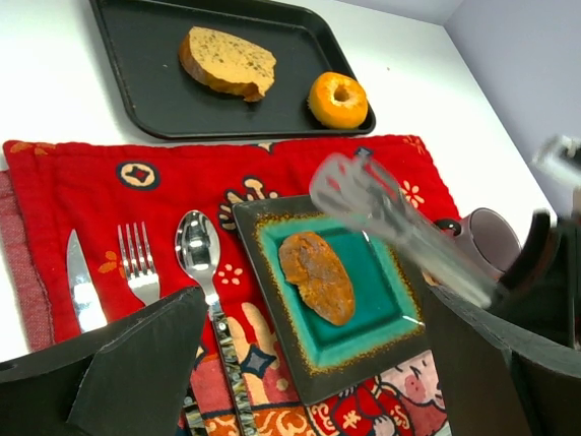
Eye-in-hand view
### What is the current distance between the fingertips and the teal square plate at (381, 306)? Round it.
around 0.31 m

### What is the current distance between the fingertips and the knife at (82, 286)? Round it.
around 0.25 m

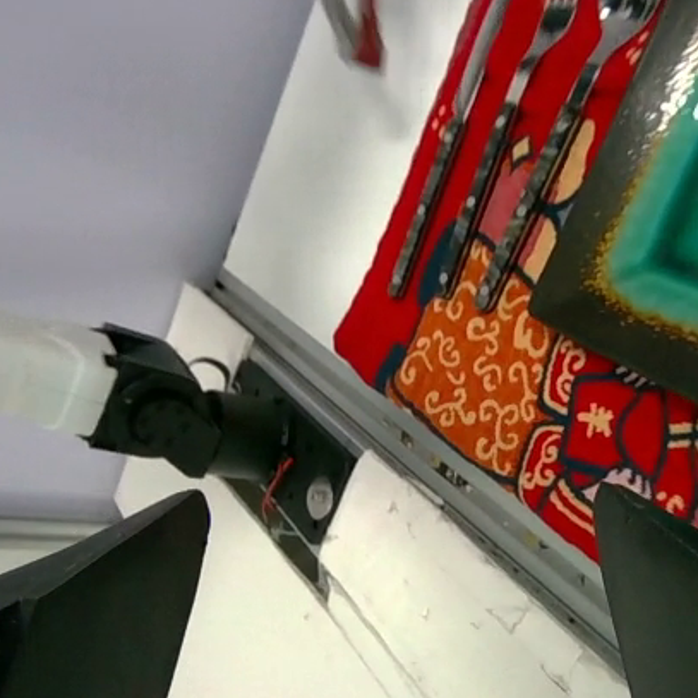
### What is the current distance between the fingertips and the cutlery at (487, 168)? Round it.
around 0.28 m

